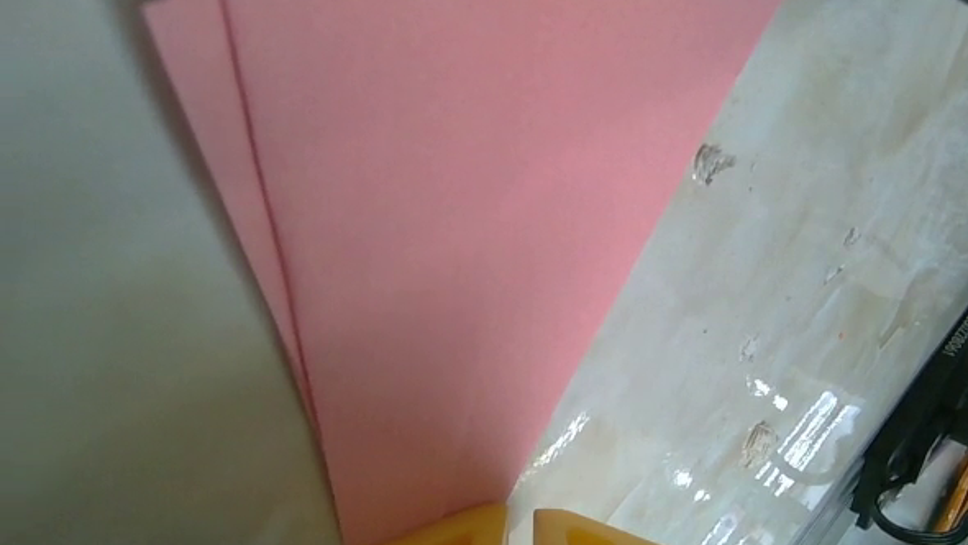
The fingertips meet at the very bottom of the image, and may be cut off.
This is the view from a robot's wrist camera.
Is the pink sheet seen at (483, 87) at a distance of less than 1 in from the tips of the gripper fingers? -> no
